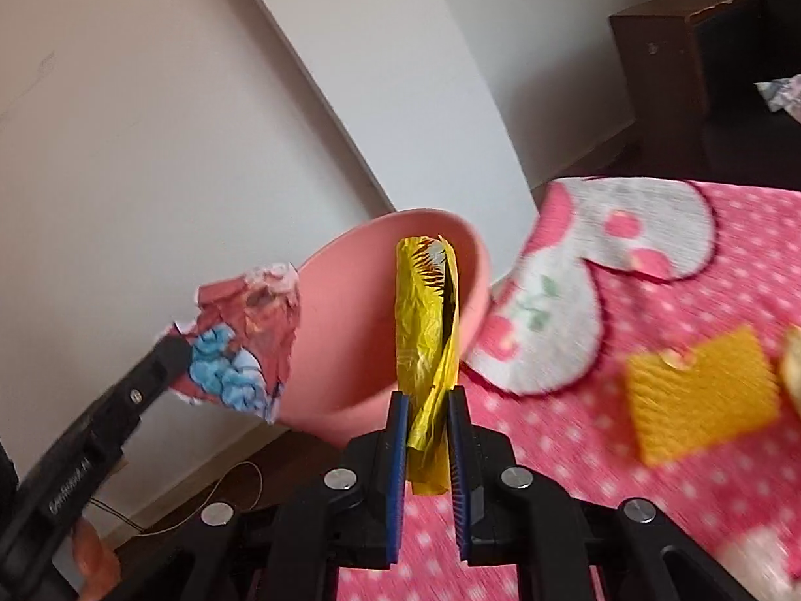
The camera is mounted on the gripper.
After turning the picture upside down, would the yellow wrapper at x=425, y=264 end up nearer the top edge than the yellow sponge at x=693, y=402? -> no
When the yellow sponge is dragged toward the photo's centre, which side of it leads, left or right? -> left
The arm must reach the yellow sponge, starting from the yellow wrapper; which direction across the image is that, right or left? -> right
